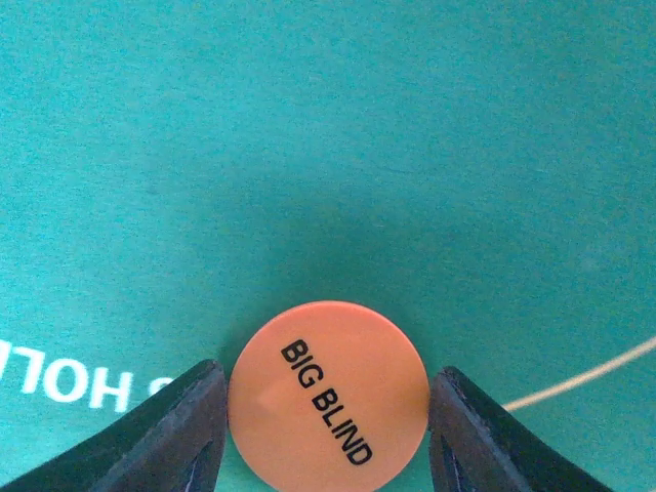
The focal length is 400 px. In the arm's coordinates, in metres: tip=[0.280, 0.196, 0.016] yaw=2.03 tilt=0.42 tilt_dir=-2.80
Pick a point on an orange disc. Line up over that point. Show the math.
Orange disc: pixel (329, 392)
Spot straight below the gripper: (332, 387)
Offset right in the image ~ 0.000 m
Offset up in the image ~ 0.001 m
Image right, in the arm's axes = (cos(yaw), sin(yaw)) = (cos(2.03), sin(2.03)) = (-0.443, 0.896)
Image up, in the arm's axes = (-sin(yaw), cos(yaw)) = (-0.896, -0.443)
Move = offset right * image right + offset up * image up = 0.000 * (-0.443, 0.896) + 0.001 * (-0.896, -0.443) = (-0.001, 0.000) m
Target = tip + move = (0.280, 0.196) + (-0.001, 0.000) = (0.279, 0.196) m
Length of the move = sqrt((-0.001)**2 + 0.000**2) = 0.001 m
Lined up before moving (within 0.02 m)? 0.001 < 0.02, so yes
